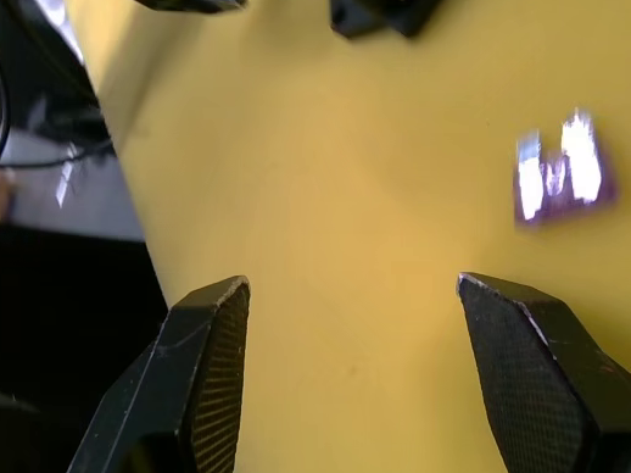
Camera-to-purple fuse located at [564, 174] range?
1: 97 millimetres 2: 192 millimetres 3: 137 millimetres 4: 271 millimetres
1

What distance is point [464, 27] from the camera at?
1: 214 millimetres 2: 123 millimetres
2

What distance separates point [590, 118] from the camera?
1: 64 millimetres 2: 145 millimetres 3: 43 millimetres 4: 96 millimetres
4

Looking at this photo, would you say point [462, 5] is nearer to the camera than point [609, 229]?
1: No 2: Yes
1

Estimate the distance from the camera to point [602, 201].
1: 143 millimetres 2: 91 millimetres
2

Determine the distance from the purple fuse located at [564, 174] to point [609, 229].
14 millimetres

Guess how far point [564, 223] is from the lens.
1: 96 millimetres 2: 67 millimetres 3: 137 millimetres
1

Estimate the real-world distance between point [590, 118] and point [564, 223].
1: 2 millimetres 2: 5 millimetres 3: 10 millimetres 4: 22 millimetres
4

